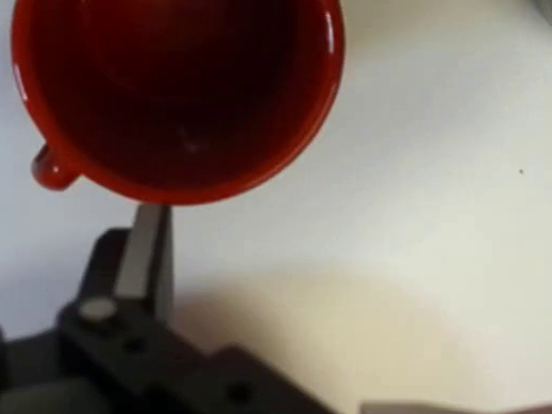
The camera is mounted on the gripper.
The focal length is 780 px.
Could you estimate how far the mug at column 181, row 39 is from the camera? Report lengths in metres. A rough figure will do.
0.29m

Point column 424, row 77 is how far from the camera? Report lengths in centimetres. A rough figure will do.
32cm

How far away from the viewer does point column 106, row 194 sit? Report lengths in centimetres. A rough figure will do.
32cm

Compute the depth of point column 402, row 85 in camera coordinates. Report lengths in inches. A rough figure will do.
12in

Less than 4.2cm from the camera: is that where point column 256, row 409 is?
no

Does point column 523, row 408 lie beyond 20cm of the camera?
yes

